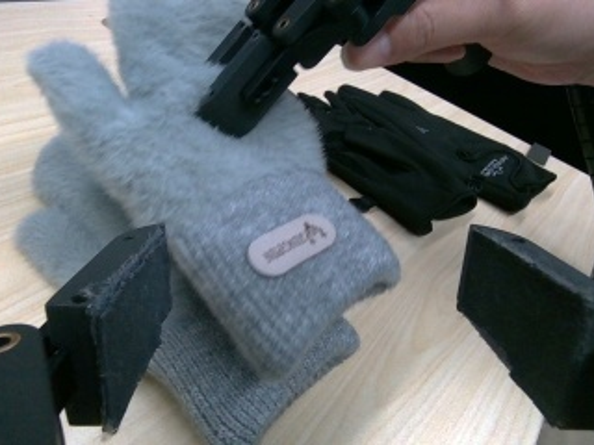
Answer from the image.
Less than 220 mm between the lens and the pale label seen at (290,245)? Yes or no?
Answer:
Yes
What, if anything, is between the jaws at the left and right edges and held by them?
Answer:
Nothing; the jaws are open.
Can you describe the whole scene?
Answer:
A pair of fluffy grey gloves with ribbed cuffs lies on a light wood-grain surface, with black gloves lying behind it. A person's hand reaches in from the top right by a black mechanical device that is over the grey gloves. Dark gripper jaws frame the view at the left and right edges.
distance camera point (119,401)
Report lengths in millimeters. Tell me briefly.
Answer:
73 mm from the camera.
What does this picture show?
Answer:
It shows fuzzy grey gloves and black gloves on a light wooden table, with black gripper parts and a person's hand in view.
